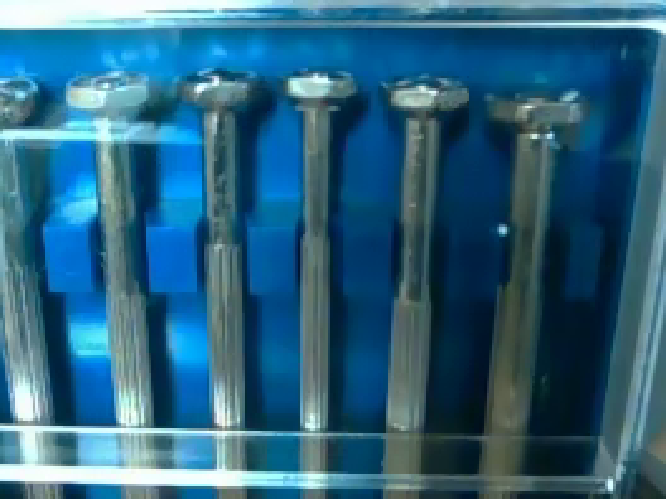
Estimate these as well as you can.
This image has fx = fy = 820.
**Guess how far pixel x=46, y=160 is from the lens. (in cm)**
8 centimetres

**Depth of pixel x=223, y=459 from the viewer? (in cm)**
9 centimetres

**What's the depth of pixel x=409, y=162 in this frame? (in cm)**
8 centimetres

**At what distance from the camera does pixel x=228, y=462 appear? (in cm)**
9 centimetres

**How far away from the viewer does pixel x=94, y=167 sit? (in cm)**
8 centimetres

